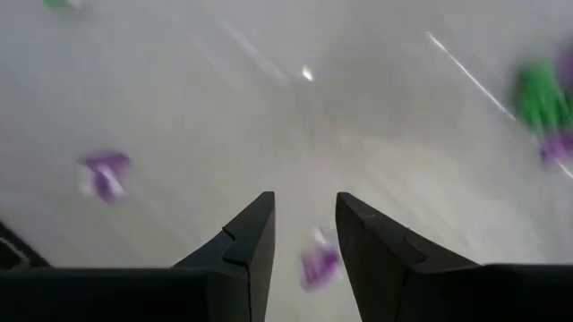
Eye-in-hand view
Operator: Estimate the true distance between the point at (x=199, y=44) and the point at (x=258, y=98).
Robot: Around 50 mm.
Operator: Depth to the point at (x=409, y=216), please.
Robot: Roughly 182 mm.
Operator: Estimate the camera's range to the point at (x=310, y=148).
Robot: 185 mm or so.
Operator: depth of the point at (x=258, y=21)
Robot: It's about 168 mm away.
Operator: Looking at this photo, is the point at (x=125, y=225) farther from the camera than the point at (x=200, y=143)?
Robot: Yes
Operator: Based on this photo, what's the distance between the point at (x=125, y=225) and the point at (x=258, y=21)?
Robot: roughly 202 mm
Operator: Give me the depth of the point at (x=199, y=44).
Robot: Approximately 182 mm.
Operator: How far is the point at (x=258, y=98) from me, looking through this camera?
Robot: Its depth is about 184 mm.
